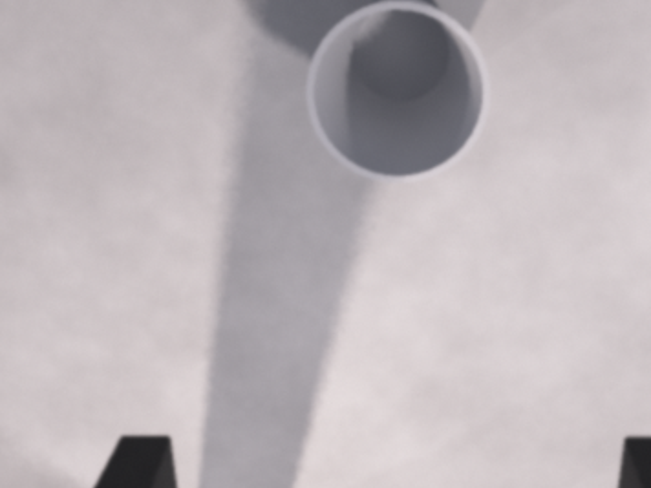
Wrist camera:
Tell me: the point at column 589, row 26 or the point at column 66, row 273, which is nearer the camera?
point at column 589, row 26
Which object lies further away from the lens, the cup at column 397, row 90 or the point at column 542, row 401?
point at column 542, row 401
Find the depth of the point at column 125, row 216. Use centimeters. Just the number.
50.4
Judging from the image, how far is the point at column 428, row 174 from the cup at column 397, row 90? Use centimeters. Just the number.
8.1
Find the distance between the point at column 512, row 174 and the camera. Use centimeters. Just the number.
47.4
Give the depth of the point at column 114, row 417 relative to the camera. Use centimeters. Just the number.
56.0
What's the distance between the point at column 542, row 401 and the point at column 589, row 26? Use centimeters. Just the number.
21.5
